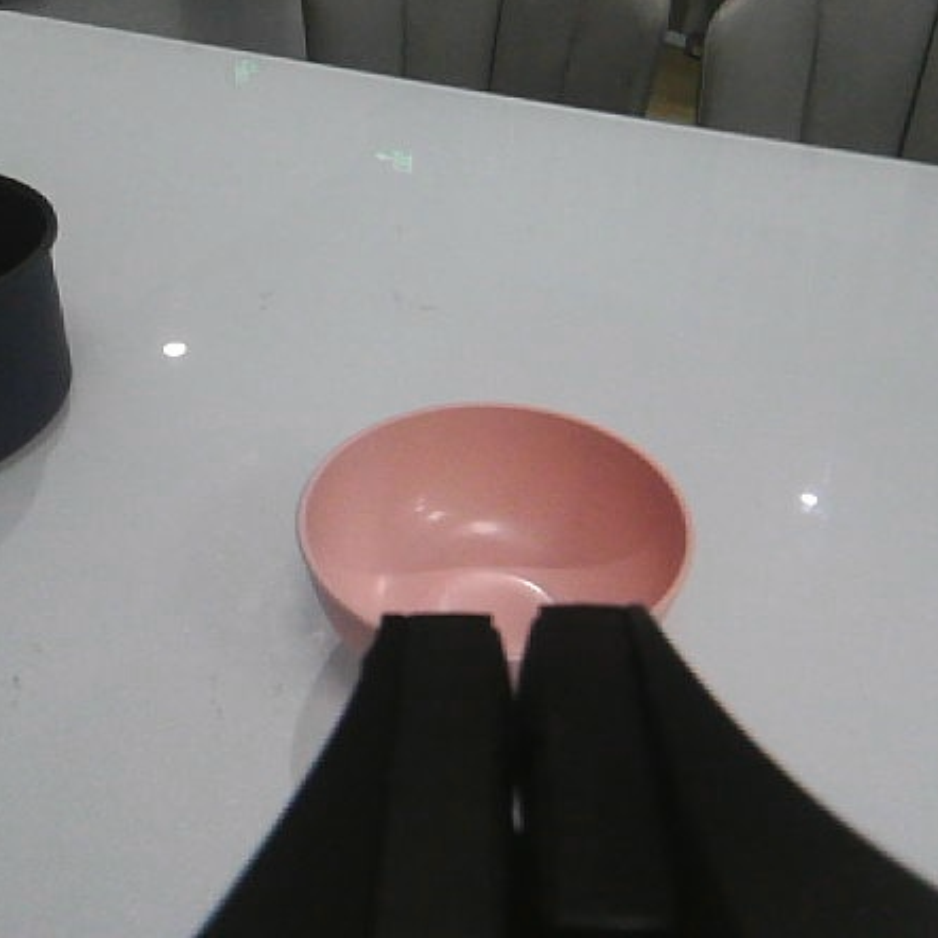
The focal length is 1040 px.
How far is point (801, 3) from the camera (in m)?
1.177
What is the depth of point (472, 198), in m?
0.726
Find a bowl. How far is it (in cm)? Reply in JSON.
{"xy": [504, 512], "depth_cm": 41.7}
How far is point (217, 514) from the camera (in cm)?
43.2
